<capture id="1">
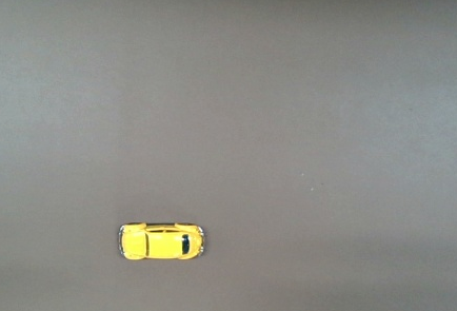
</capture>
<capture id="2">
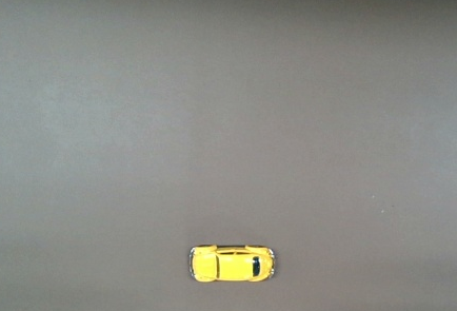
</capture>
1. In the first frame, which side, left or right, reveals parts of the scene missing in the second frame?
right
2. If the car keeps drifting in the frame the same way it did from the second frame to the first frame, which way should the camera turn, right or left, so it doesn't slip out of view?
left
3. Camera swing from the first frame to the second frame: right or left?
left
